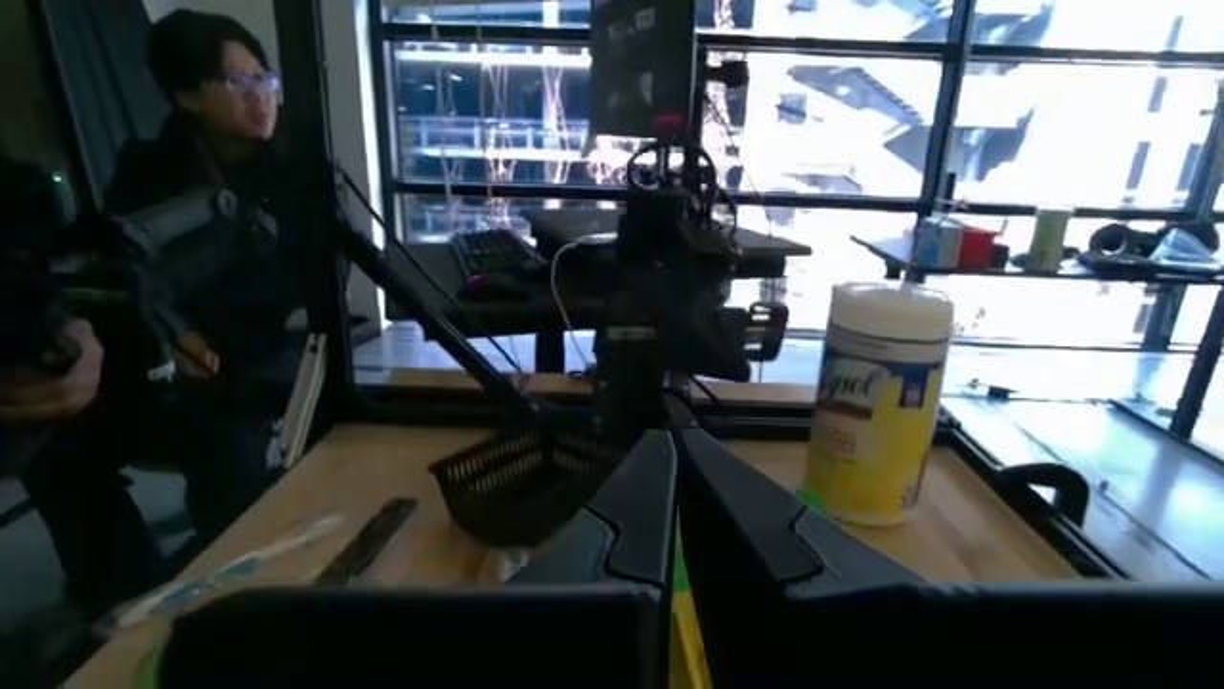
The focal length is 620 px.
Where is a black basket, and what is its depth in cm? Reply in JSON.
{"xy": [521, 510], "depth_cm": 50.5}
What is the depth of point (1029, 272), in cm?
210.1
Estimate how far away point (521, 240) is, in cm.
129.9
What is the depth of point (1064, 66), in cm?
313.4
